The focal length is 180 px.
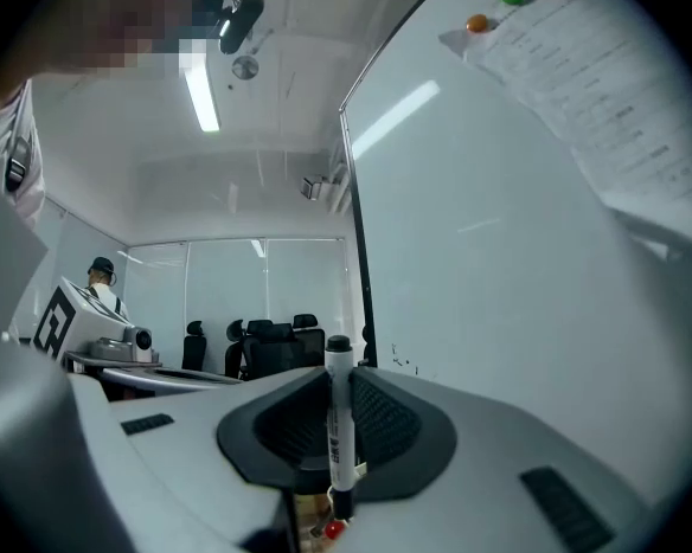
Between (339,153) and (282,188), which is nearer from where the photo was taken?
(339,153)

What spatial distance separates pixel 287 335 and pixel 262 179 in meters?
2.402

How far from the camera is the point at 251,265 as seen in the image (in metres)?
2.245

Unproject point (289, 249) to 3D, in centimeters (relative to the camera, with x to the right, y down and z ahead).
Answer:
(-79.1, -38.9, 243.7)

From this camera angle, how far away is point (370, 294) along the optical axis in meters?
0.265

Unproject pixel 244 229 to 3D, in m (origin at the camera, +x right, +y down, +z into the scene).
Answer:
(-1.433, -0.685, 2.293)

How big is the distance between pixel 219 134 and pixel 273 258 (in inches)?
78.15

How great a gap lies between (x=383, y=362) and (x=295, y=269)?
2313 mm

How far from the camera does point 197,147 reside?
1.840 metres

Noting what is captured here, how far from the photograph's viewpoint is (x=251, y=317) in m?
2.126

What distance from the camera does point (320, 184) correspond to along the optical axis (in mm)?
2397

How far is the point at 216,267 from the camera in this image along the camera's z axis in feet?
6.883

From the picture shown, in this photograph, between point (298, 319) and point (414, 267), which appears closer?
point (414, 267)

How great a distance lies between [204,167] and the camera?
2189 millimetres

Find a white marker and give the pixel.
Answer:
(337,432)

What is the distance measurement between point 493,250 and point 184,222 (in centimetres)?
323.8

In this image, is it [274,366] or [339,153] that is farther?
[339,153]

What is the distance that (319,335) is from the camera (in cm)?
223.1
